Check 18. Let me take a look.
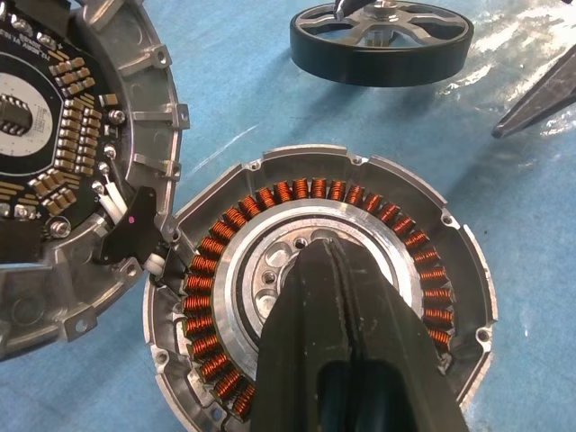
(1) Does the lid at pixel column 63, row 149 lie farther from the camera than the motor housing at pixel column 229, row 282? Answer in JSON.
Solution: {"estimate": false}
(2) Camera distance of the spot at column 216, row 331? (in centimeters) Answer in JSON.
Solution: {"estimate_cm": 9.8}
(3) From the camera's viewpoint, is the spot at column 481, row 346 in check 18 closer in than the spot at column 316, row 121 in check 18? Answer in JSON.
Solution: {"estimate": true}
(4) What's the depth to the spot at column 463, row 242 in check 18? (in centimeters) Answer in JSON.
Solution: {"estimate_cm": 10.3}
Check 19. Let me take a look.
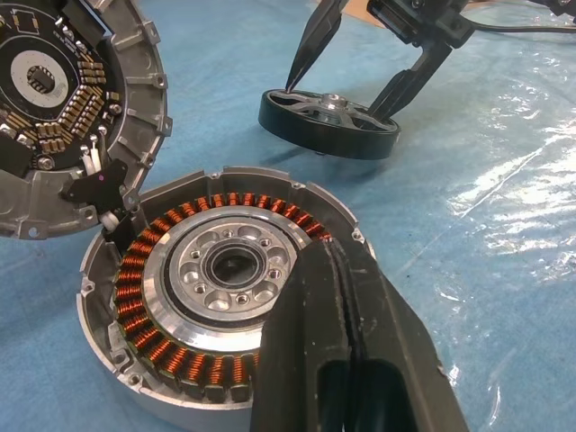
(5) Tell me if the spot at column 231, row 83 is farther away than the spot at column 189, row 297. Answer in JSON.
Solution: {"estimate": true}
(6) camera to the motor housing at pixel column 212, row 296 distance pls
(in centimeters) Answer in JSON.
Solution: {"estimate_cm": 11.3}
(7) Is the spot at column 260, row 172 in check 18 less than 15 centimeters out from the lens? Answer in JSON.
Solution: {"estimate": true}
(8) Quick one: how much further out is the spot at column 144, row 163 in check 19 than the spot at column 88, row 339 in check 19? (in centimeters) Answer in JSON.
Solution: {"estimate_cm": 3.9}
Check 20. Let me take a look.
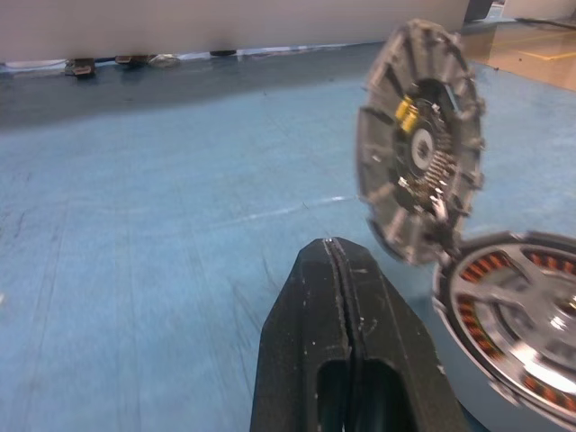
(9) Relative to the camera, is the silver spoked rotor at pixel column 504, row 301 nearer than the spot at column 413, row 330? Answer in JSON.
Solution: {"estimate": false}
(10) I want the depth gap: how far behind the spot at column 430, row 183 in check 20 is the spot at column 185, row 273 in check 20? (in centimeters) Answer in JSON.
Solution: {"estimate_cm": 5.2}
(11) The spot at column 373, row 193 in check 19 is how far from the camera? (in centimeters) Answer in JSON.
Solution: {"estimate_cm": 20.3}
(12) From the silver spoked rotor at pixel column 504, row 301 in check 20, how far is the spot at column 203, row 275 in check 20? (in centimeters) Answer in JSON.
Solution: {"estimate_cm": 14.6}
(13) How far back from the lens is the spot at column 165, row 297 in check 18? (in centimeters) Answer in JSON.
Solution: {"estimate_cm": 10.2}
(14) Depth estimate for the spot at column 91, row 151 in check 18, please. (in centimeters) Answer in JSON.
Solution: {"estimate_cm": 8.4}
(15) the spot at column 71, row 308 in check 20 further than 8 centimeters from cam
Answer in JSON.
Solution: {"estimate": true}
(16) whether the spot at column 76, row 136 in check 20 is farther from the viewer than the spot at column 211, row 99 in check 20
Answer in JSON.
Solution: {"estimate": false}
